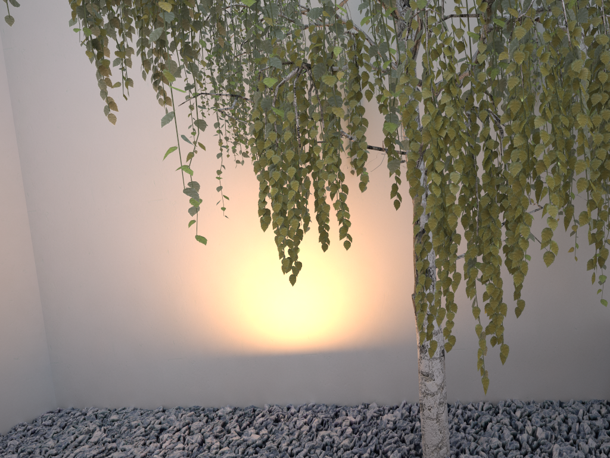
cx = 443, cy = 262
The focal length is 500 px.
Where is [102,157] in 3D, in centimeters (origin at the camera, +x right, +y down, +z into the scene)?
(-186, -57, 270)

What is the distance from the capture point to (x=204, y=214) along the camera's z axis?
2654 millimetres

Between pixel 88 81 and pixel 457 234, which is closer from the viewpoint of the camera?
pixel 457 234

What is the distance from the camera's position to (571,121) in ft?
2.73

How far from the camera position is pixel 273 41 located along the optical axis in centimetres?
111

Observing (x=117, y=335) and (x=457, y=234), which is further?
(x=117, y=335)

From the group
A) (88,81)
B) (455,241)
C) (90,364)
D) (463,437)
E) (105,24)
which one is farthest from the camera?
(90,364)

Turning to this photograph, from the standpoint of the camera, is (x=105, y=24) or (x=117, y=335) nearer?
(x=105, y=24)

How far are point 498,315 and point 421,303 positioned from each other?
22 cm

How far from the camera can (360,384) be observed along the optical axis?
2.63 m

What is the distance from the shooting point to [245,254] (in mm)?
2646

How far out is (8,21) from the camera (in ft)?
3.00

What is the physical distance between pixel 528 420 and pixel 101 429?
215cm

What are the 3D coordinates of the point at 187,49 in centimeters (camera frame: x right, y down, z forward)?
(-60, -49, 114)

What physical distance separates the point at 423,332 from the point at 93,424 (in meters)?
2.46

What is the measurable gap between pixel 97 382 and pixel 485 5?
307 centimetres

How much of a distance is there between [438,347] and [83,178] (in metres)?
2.26

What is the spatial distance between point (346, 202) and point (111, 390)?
5.82 ft

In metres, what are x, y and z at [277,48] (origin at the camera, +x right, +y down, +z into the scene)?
(-0.38, -0.47, 1.10)

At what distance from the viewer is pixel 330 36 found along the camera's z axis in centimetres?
234

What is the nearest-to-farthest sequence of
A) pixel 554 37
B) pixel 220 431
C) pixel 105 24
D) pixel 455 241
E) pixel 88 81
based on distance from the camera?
pixel 554 37 < pixel 455 241 < pixel 105 24 < pixel 220 431 < pixel 88 81

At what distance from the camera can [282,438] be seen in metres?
2.29

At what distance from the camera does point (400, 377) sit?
8.51ft
